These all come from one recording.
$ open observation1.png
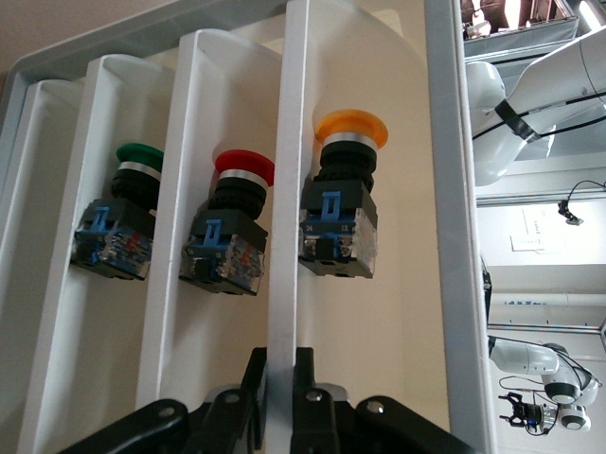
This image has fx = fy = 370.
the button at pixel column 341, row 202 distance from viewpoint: 17 cm
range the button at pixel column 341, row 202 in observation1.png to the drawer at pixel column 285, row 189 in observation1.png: 3 cm
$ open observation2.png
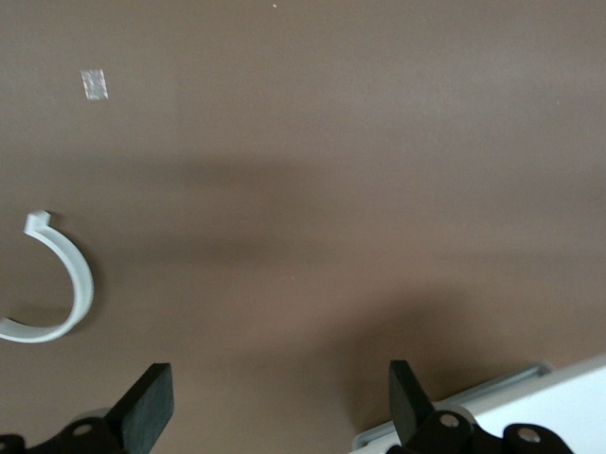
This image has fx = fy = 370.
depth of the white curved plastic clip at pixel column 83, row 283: 45 cm
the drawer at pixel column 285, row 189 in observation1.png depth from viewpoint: 16 cm
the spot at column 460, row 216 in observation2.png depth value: 44 cm
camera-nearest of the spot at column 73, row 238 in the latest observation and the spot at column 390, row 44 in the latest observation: the spot at column 390, row 44 in the latest observation
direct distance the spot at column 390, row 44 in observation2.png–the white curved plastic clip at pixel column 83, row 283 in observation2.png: 46 cm
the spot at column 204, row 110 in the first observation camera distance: 21 cm
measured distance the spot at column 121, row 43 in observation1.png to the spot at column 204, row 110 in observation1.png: 7 cm
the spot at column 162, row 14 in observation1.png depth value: 20 cm
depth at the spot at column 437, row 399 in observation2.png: 51 cm
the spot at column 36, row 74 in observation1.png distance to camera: 25 cm
